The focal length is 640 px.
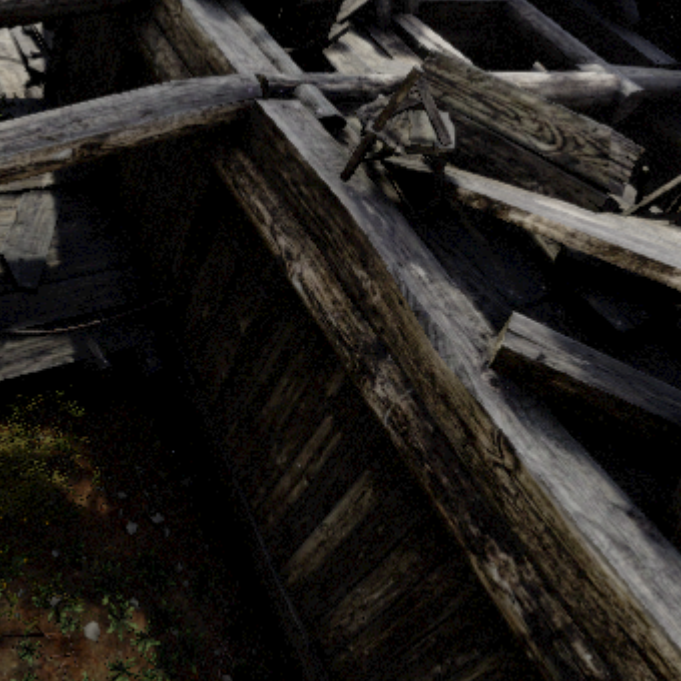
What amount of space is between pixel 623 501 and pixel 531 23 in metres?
6.74

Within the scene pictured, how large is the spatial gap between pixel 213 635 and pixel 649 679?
3561mm

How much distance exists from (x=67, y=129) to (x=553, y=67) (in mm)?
6186

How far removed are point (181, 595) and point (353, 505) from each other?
2.06 m

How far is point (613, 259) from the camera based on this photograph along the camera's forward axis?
3.31m

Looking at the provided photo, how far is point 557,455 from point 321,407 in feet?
5.81

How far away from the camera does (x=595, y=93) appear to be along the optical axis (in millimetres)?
7109

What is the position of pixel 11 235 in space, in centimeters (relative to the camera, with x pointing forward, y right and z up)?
(678, -374, 121)

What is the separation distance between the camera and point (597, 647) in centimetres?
324

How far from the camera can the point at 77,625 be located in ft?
16.9

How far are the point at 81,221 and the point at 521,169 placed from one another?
5212 mm

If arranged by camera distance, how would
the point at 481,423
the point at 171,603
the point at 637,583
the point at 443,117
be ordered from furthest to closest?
the point at 171,603 > the point at 443,117 > the point at 481,423 > the point at 637,583

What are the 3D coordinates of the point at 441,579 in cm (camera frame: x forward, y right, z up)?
(405, 55, -134)

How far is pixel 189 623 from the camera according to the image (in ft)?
18.2

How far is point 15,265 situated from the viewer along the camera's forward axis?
6.53m

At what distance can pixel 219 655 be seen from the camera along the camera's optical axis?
5.49m

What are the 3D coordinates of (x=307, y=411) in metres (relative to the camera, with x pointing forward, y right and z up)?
(4.85, -0.27, -0.48)

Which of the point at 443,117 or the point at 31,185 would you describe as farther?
the point at 31,185

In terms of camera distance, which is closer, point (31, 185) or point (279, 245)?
point (279, 245)

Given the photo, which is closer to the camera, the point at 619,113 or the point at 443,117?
the point at 443,117

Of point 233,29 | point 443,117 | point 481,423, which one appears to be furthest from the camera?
point 233,29

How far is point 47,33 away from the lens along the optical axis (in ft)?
32.2

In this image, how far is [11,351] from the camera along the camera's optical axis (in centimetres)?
606
